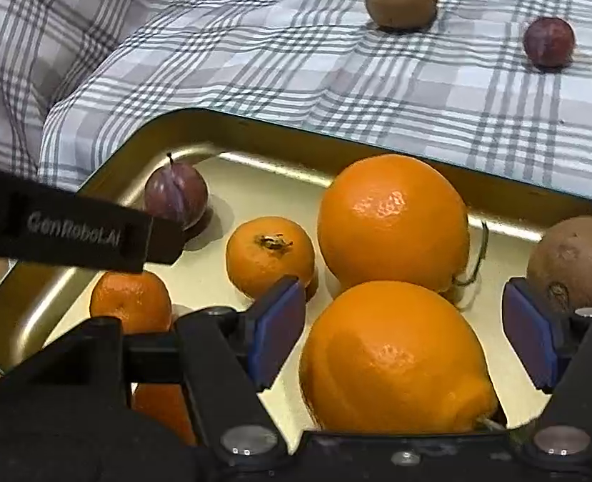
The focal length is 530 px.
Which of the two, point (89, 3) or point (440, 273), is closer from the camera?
point (440, 273)

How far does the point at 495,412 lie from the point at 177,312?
174 millimetres

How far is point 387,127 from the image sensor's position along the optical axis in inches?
12.37

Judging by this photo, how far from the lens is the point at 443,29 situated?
1.275 ft

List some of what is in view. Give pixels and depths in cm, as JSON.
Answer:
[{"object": "big orange", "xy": [397, 361], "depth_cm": 17.4}]

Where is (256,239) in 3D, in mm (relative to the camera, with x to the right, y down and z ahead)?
(-19, -1, 258)

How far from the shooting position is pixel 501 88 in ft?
1.056

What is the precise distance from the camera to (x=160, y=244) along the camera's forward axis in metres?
0.169

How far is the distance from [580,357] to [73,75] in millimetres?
556

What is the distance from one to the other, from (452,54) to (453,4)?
8.9cm

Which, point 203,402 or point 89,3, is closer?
point 203,402

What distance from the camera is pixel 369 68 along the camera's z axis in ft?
1.224

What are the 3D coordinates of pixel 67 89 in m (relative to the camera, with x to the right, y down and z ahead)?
(-0.246, -0.146, 0.509)

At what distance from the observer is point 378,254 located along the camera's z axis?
22.7 centimetres

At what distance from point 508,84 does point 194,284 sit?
0.235 metres

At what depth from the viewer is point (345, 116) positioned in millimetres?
337

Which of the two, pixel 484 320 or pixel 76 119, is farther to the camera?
pixel 76 119

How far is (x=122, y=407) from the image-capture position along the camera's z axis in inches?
2.66
